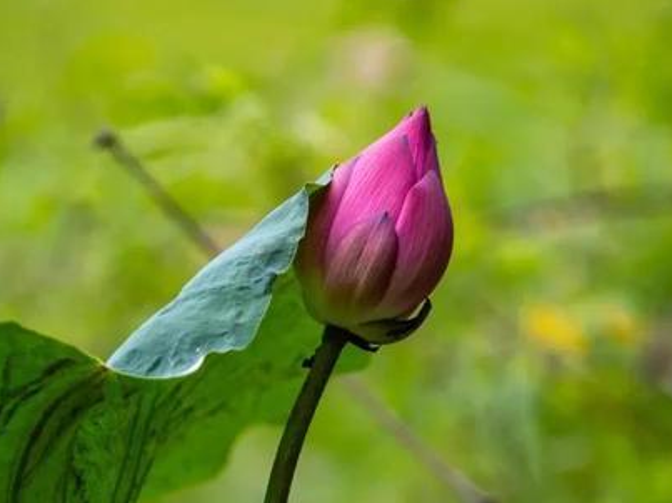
Does a 0.03 metres opening suffice to grasp the lotus bud petal at (379,235) across its width?
no
How long is the lotus bud petal at (379,235) please? Answer in a sentence.
At its longest, the lotus bud petal at (379,235) measures roughly 0.10 metres.
what is distance of the lotus bud petal at (379,235) to the camera
Answer in a sentence.
The z-distance from the camera to the lotus bud petal at (379,235) is 1.03 metres.
